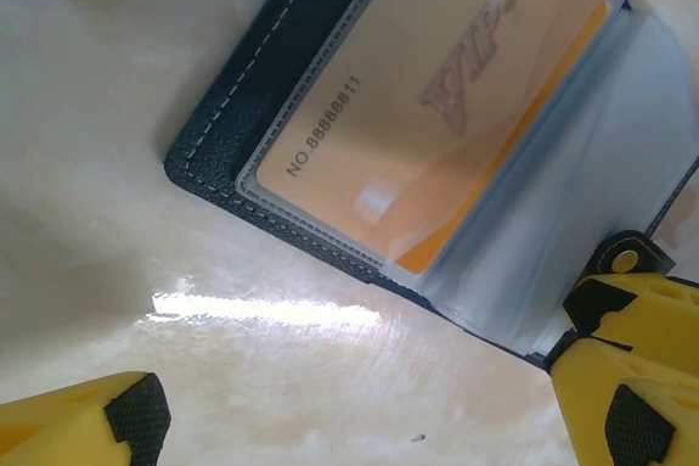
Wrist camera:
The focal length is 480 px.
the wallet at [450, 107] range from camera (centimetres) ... 11.9
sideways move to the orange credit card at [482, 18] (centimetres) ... 2.3 to the right
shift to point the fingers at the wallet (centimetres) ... 1.6 to the right, 4.6 up
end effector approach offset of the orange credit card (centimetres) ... 5.5
